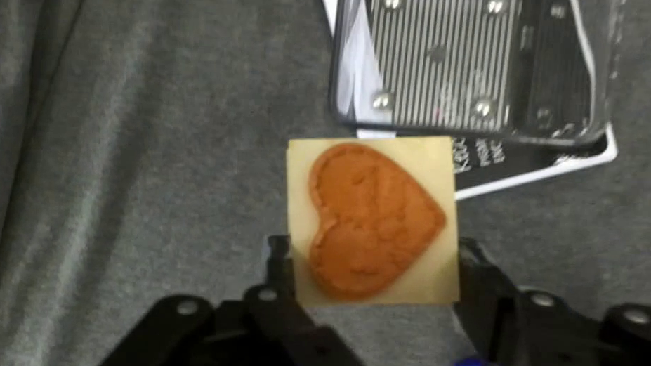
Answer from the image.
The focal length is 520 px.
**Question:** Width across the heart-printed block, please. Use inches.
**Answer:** I'd say 1.7 in.

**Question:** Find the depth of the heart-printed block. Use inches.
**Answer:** 6.4 in from the camera.

